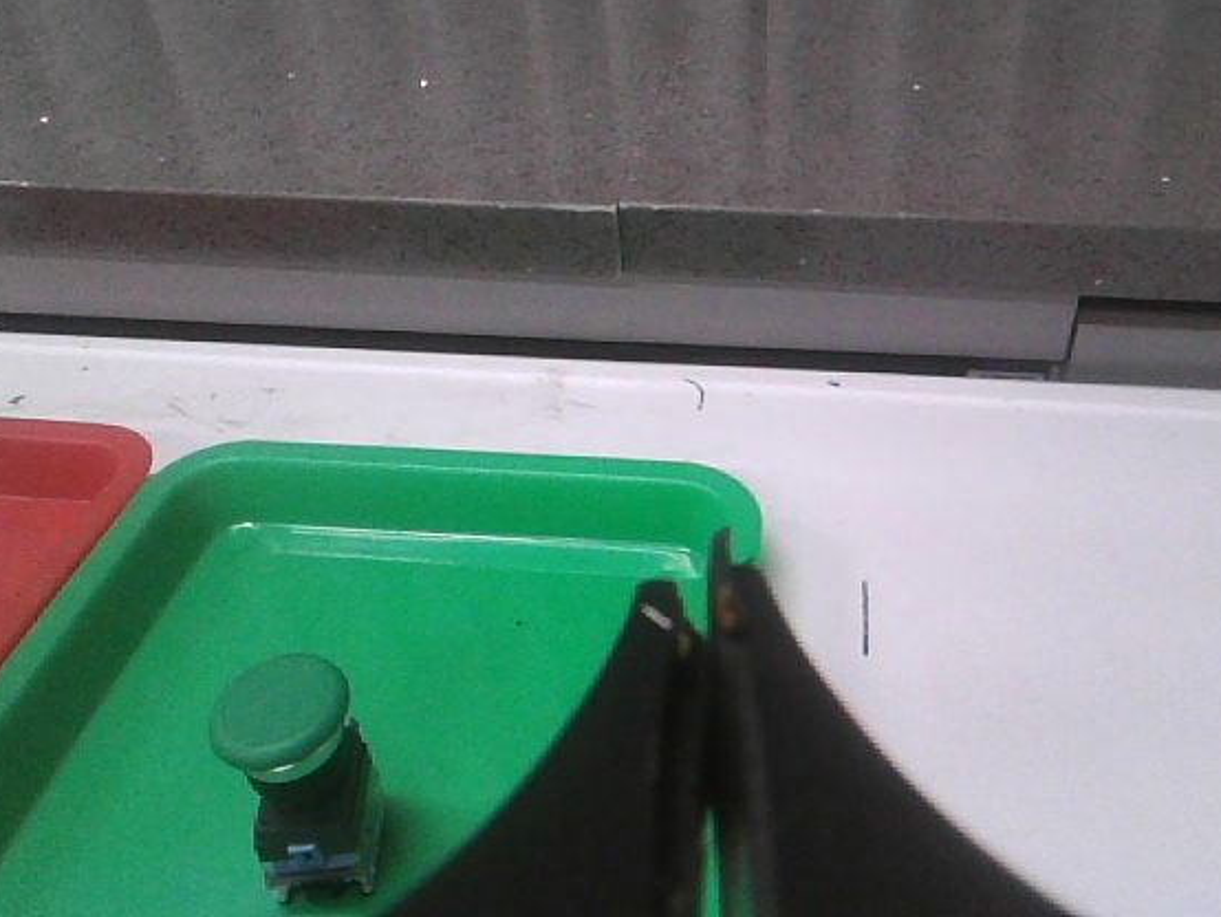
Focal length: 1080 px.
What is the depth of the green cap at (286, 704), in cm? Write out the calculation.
Actual span ≈ 3.6 cm
Endpoints: (251, 775), (311, 655)
Span in the image = √((311 − 251)² + (775 − 655)²) = 134 px
Depth = focal length × actual span ÷ span in the image = 1080 × 3.6 ÷ 134 = 29.0 cm
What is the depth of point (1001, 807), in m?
0.362
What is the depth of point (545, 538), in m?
0.464
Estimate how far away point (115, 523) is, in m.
0.441
